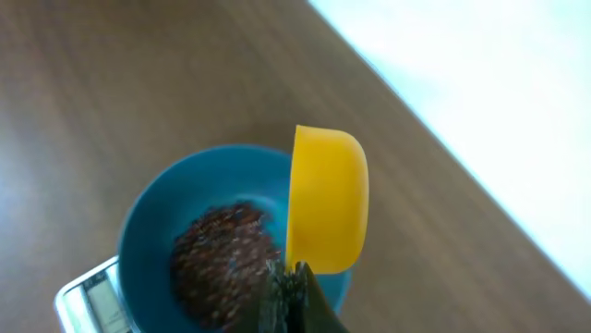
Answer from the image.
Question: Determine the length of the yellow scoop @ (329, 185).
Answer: About 0.056 m.

